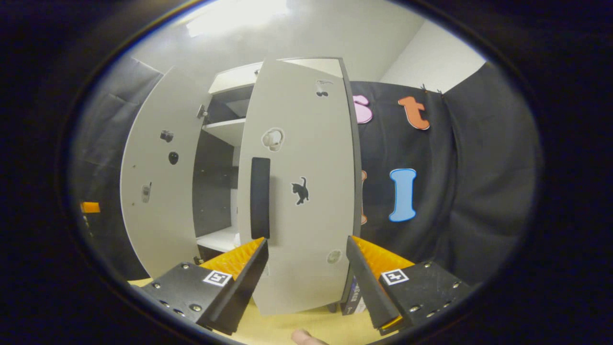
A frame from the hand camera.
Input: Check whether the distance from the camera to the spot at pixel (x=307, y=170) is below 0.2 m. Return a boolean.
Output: false
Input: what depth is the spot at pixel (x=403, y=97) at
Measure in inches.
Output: about 29.3 in
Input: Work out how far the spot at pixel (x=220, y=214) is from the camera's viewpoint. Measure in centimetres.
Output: about 56.1 cm
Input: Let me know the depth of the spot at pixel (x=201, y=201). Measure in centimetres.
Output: about 44.5 cm
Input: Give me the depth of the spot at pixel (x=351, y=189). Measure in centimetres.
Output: about 34.9 cm
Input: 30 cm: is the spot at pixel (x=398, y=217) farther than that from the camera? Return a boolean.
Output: true
